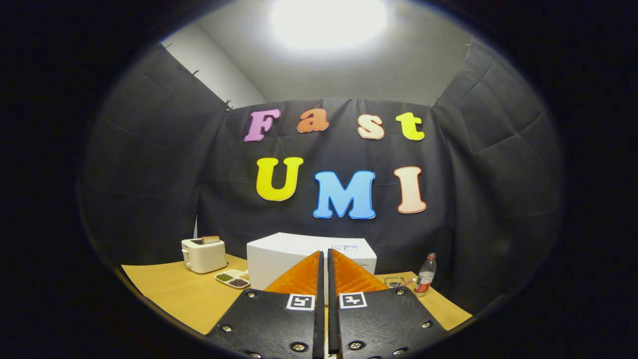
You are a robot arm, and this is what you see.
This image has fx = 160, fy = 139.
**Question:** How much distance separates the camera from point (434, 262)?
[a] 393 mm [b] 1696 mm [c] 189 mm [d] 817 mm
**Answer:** [a] 393 mm

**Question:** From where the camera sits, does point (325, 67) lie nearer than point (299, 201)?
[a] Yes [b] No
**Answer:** [b] No

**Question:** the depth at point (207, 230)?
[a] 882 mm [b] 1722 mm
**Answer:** [a] 882 mm

